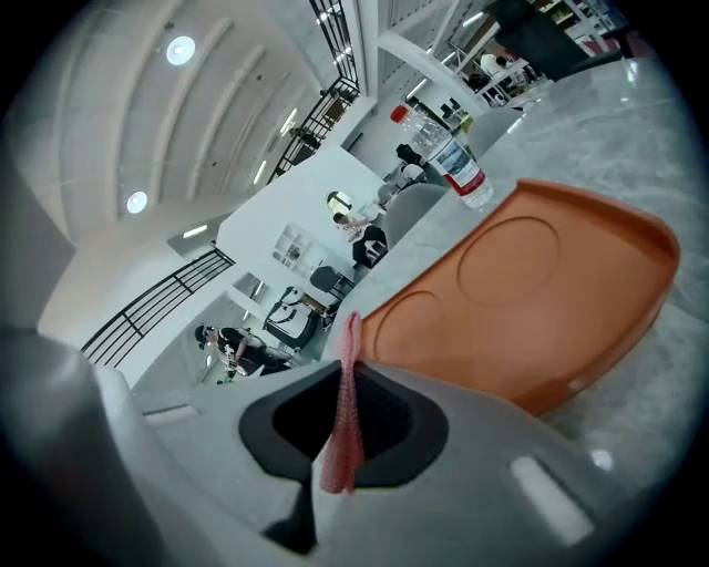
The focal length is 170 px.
Between the bottle located at column 450, row 154 and the cloth located at column 348, row 381, which is at greater depth?
Answer:
The bottle is the farther one.
How far is pixel column 234, row 244 from where the picture was taken?
Answer:
Roughly 367 cm.
Q: distance between the bottle located at column 450, row 154 and the cloth located at column 348, row 381?
Answer:
Close to 33 cm.
What's the depth of pixel column 286, row 253 in this frame?
Answer:
Roughly 366 cm.
depth from camera for pixel column 336, row 174
Answer:
Pixel column 336, row 174 sits about 288 cm away.
I want to know how far pixel column 305, row 131 is from pixel column 207, row 175.
Answer:
About 330 cm apart.
From this vantage point, how far off is pixel column 207, row 175?
Answer:
I'd estimate 373 cm.
Compare the depth of pixel column 305, row 131 and pixel column 450, row 310. Which is farther?
Answer:
Pixel column 305, row 131 sits farther back.
